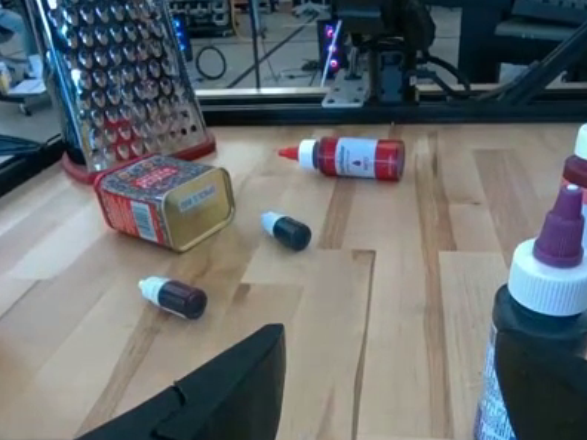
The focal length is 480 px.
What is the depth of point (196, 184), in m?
0.351
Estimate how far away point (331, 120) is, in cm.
58.0
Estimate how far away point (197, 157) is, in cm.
51.4
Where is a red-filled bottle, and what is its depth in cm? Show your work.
Location: (341, 156)
Edge pixels: (340, 174), (342, 137)
Span in the image = sqrt((342 - 340)^2 + (174 - 137)^2) = 37 px
Physical span ≈ 3.3 cm
Distance = focal length * physical span / span in the image = 480 * 3.3 / 37 = 42.8 cm
